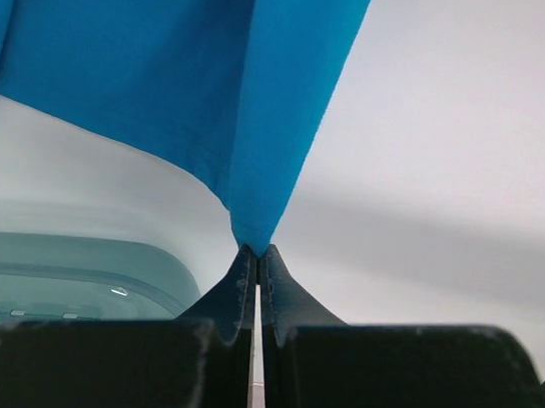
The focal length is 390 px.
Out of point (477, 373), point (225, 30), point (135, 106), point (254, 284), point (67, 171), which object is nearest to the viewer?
point (477, 373)

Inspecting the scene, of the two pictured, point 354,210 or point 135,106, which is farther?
point 354,210

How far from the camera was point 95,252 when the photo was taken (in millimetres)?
331

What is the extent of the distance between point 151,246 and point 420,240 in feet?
0.716

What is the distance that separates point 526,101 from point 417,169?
76mm

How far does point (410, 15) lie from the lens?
0.223 metres

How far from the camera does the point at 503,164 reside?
10.66 inches

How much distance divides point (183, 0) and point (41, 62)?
10.2cm

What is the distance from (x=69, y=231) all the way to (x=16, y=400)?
32.9cm

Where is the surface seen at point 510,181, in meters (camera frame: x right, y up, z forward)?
(0.167, 0.016, 0.278)

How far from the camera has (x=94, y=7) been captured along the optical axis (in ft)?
0.738

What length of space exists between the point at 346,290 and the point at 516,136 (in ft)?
0.573

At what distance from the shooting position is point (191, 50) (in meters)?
0.236

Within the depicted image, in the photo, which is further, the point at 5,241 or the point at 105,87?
the point at 5,241

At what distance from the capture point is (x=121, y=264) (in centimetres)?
33.7

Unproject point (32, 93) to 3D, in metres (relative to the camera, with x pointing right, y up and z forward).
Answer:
(-0.159, 0.074, 0.254)

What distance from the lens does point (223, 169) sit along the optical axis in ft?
0.920

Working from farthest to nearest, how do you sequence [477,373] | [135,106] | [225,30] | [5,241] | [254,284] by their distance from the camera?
[5,241] > [135,106] > [225,30] > [254,284] > [477,373]

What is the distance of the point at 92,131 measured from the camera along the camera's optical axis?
266 mm

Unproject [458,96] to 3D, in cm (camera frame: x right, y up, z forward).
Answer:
(11.6, 6.8, 24.7)

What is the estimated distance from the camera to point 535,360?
1.252 ft

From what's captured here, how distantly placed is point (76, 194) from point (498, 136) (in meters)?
0.308

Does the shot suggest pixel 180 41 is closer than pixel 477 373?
No
